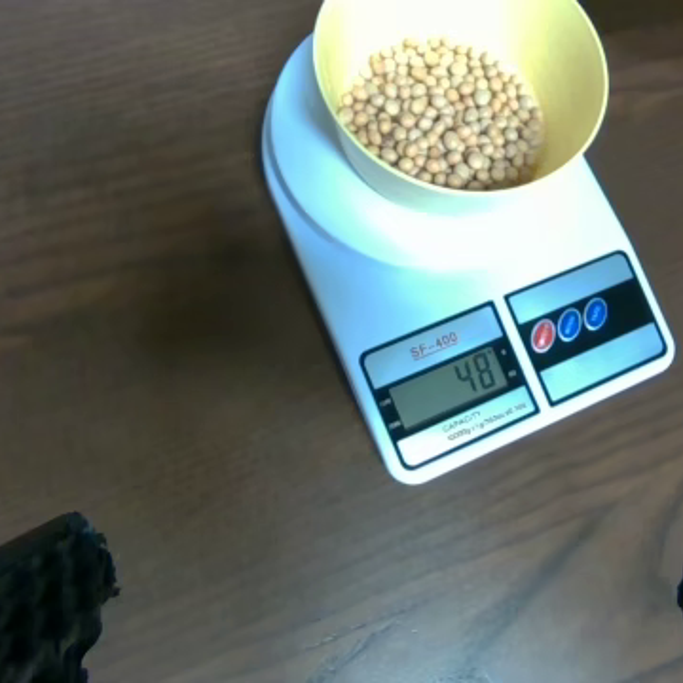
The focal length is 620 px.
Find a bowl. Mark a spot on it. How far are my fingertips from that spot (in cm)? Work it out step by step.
Where the fingertips would meet: at (395, 560), depth ≈ 9.5 cm
Bowl: at (537, 35), depth ≈ 27.3 cm
Ahead = object depth − fingertip depth = 27.3 − 9.5 = 17.8 cm
Right of the fingertips ≈ 6.1 cm
Down from the fingertips ≈ -17.1 cm
Total distance = √(ahead² + right² + down²) = √(17.8² + 6.1² + (-17.1)²) = 25.4 cm
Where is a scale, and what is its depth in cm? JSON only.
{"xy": [492, 312], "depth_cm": 28.1}
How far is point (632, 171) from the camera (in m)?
0.335
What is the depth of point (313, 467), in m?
0.274
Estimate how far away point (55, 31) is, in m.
0.313
